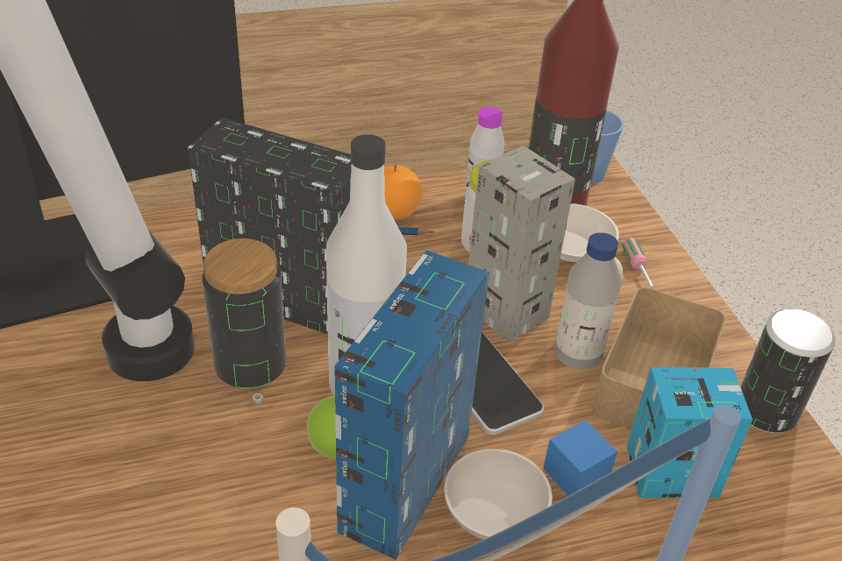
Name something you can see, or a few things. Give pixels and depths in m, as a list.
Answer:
- bottle [361, 252]: 0.862 m

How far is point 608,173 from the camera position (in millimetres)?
1336

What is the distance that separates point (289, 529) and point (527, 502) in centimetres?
33.4

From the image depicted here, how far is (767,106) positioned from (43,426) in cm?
299.0

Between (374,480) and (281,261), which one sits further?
(281,261)

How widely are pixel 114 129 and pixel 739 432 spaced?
0.72 m

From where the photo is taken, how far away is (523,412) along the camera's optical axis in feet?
3.24

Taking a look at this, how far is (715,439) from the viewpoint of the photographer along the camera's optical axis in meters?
0.43

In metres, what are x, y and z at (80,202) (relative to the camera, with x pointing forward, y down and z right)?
(0.852, -0.070, -0.305)

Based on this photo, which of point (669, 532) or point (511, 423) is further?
point (511, 423)

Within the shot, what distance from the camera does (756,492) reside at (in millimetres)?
935

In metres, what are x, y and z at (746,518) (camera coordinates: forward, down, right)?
(0.911, 0.228, 0.311)

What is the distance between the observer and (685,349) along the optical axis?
3.528ft

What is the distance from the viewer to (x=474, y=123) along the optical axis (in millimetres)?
1568

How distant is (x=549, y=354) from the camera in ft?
3.49

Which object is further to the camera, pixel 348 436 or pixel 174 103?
pixel 174 103

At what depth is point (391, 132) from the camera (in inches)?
60.42

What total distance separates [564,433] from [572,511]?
0.41 m
